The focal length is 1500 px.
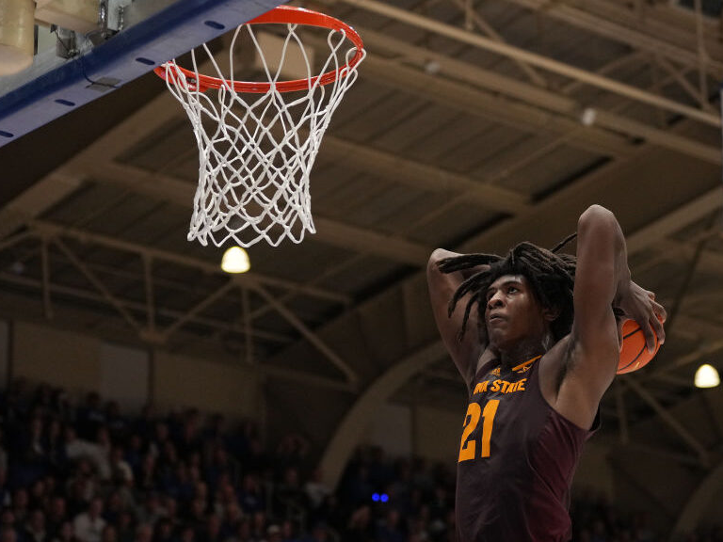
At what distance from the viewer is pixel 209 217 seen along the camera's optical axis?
22.9ft

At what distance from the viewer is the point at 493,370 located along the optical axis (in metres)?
5.14

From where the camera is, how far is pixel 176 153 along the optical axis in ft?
56.5

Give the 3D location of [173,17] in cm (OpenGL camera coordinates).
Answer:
(-64, 86, -509)

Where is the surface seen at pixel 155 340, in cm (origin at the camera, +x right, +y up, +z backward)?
(-271, -91, -1975)

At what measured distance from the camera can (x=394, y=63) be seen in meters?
15.6

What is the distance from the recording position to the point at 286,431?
870 inches

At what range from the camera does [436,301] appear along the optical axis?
18.3 feet

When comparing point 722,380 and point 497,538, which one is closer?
point 497,538

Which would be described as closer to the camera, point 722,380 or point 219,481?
point 219,481

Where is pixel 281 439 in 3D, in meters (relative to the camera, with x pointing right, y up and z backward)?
(-1.19, -2.50, -22.18)

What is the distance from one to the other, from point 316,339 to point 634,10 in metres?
7.11

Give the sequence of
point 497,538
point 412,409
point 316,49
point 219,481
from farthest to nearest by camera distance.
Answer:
1. point 412,409
2. point 219,481
3. point 316,49
4. point 497,538

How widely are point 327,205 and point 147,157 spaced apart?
255 centimetres

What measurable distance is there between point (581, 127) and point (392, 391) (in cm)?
527

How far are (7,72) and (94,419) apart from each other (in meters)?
13.0

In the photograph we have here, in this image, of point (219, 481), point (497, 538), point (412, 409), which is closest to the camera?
point (497, 538)

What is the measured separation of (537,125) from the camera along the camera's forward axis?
17.4m

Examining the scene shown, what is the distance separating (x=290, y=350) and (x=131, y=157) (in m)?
5.62

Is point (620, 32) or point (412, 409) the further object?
point (412, 409)

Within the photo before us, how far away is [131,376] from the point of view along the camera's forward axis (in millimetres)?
21179

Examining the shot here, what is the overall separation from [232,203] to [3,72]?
997 cm

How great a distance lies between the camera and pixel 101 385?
68.2 feet
